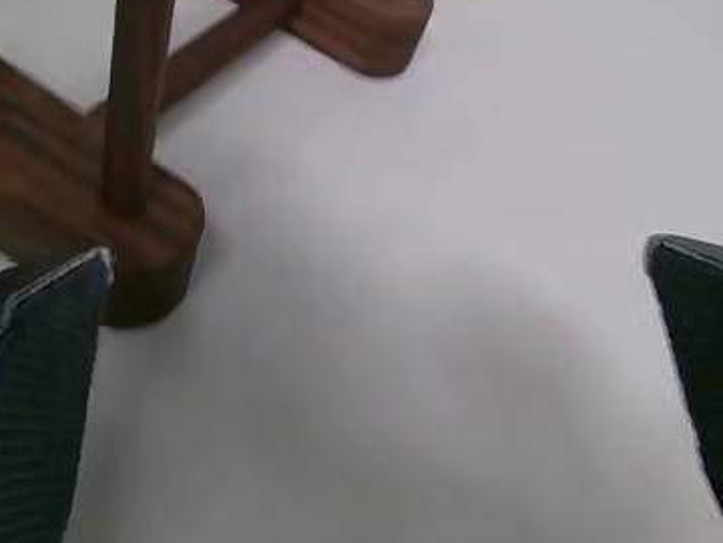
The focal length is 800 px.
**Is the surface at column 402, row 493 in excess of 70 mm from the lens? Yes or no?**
Yes

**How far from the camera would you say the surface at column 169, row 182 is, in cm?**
14.2 cm

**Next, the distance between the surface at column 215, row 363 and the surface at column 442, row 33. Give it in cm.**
13.1 cm

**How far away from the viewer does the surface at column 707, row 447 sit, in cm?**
9.4 cm

